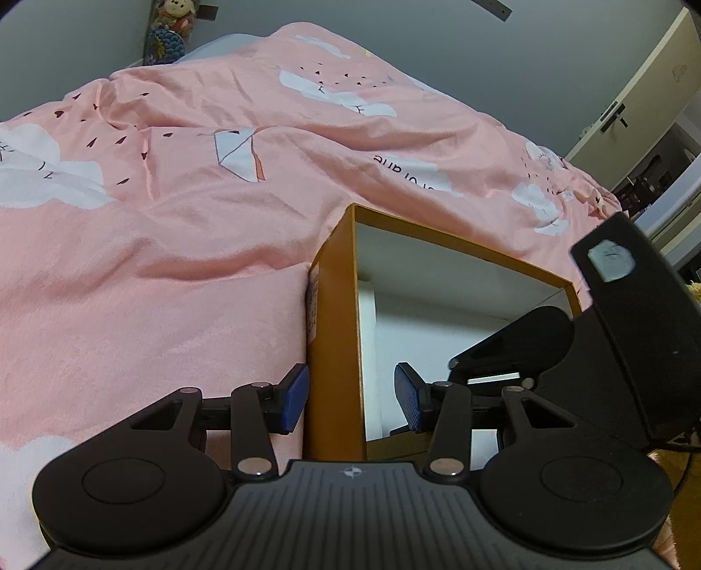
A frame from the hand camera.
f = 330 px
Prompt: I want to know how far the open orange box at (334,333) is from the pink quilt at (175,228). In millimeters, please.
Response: I'd say 148mm.

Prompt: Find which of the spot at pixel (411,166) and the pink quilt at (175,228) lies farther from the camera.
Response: That's the spot at pixel (411,166).

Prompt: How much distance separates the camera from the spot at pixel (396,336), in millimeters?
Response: It's 322mm away.

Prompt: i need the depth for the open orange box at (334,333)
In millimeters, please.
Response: Looks like 198mm.

